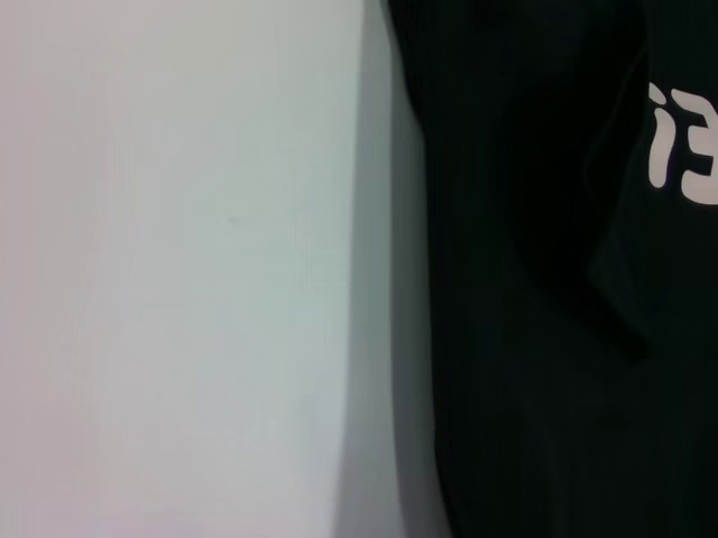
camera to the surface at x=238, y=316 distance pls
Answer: Looks like 6.9 inches.
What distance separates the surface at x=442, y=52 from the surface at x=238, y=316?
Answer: 4.4 inches or so.
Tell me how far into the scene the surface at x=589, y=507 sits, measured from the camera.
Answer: Its depth is about 8.8 inches.
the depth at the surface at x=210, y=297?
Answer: It's 6.8 inches away.
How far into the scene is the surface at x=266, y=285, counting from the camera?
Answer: It's 7.2 inches away.
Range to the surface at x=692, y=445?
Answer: Close to 10.2 inches.
